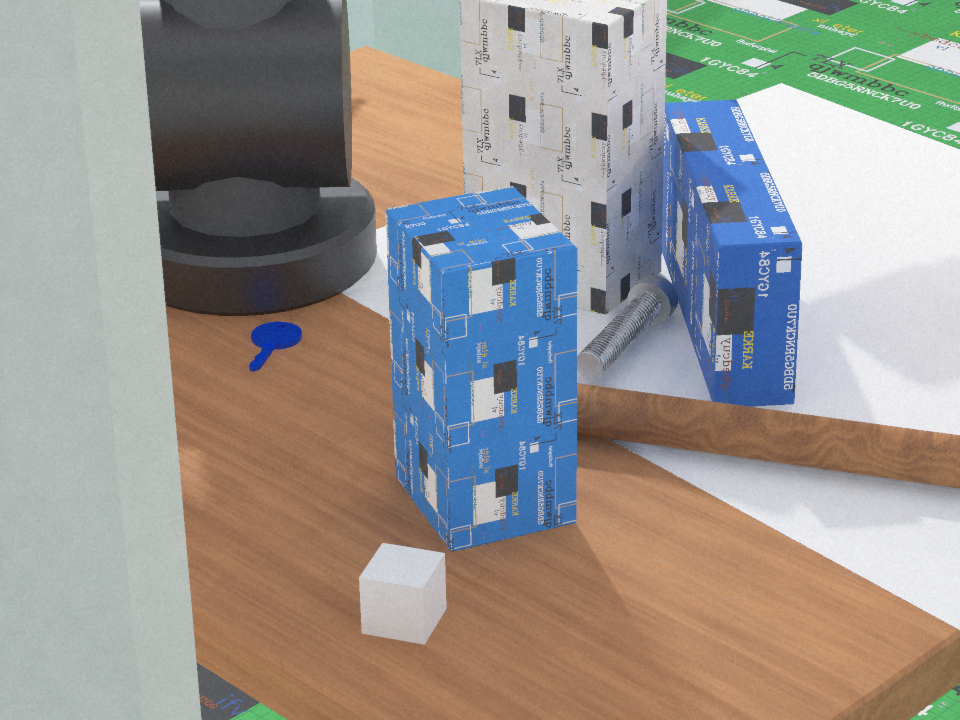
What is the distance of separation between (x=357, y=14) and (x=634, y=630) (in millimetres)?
2026

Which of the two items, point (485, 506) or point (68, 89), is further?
point (485, 506)

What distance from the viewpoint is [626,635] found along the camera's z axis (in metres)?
1.034

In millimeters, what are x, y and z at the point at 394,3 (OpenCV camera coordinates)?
(-105, -438, 2976)

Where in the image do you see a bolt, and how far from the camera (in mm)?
[628,324], 1248 mm

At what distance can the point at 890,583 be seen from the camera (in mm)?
1065

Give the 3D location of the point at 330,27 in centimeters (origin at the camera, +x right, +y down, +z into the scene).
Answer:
(-7.8, -17.4, 127.0)

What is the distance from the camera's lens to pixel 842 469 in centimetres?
114.1

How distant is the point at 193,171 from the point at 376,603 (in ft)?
1.140

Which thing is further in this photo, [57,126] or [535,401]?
[535,401]

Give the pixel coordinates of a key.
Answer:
(273, 340)

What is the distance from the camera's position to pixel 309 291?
1306 millimetres

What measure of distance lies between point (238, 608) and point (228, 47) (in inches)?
13.52

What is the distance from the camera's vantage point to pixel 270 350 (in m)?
1.265

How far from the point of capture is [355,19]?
9.789 feet

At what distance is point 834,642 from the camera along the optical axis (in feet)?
3.367

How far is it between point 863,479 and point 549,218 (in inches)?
9.64

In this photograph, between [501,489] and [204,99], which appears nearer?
[501,489]

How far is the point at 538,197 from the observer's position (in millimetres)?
1289
